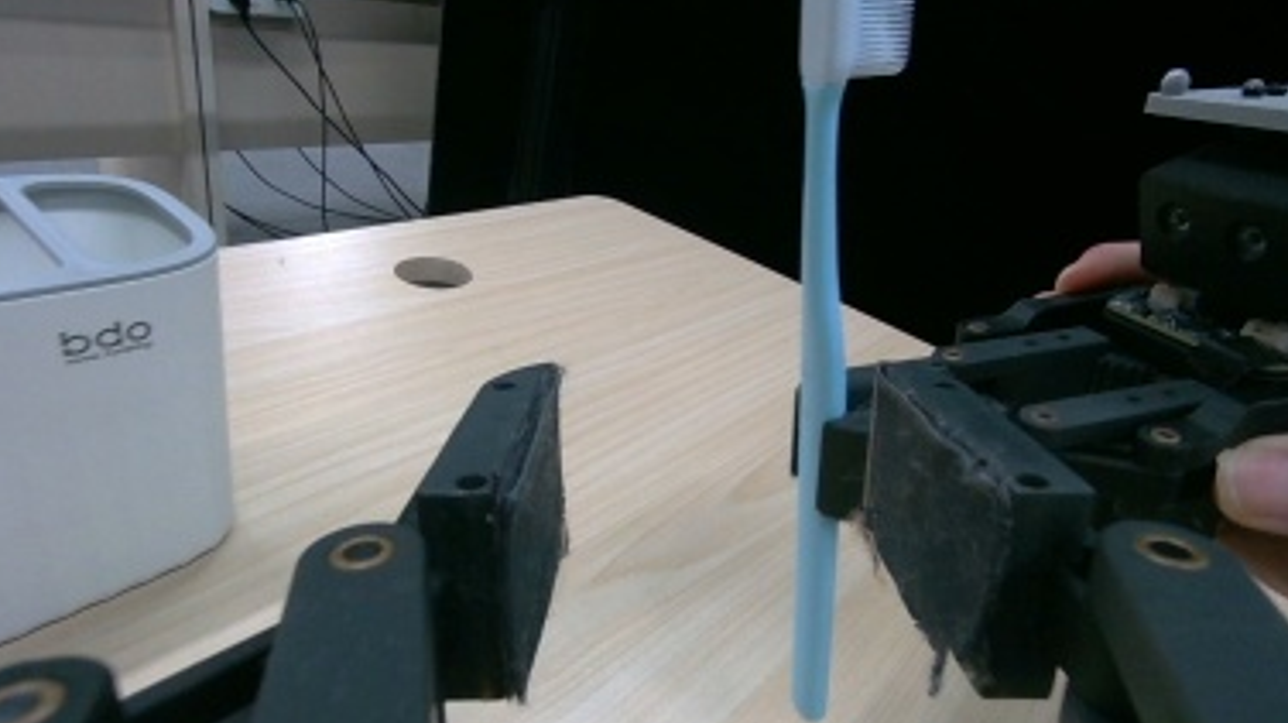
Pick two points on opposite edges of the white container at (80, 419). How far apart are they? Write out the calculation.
True size ≈ 13.3 cm
Edges: (82, 176), (82, 608)
Apparent size = 608 - 176 = 432 px
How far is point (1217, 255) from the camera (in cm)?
17.1
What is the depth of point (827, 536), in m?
0.16
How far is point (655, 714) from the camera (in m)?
0.24
